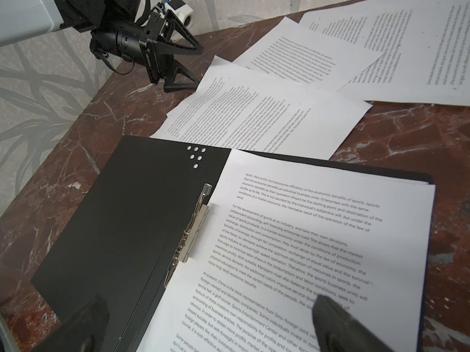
The metal clip at x=202, y=209 sits 16.9 cm from the gripper's fingertips.
Measured at the fingertips, my distance to the folder at x=130, y=232 is 25.5 cm.
The forward offset of the sheet at x=307, y=231 from the gripper's fingertips along the gripper's pointing direction is 11.4 cm.
From the hand's current position, the sheet at x=307, y=231 is to the right.
